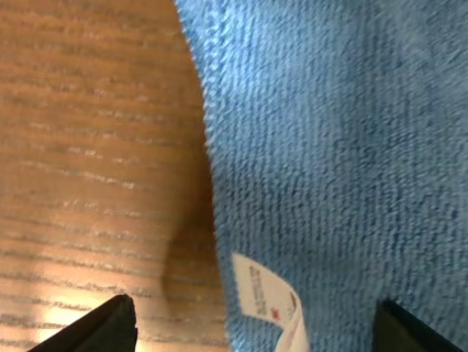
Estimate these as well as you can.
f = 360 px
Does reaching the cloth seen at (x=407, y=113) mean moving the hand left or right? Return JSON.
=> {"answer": "right"}
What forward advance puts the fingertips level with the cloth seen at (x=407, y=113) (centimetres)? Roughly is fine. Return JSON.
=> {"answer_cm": 3}
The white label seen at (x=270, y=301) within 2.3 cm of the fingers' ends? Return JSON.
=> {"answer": true}
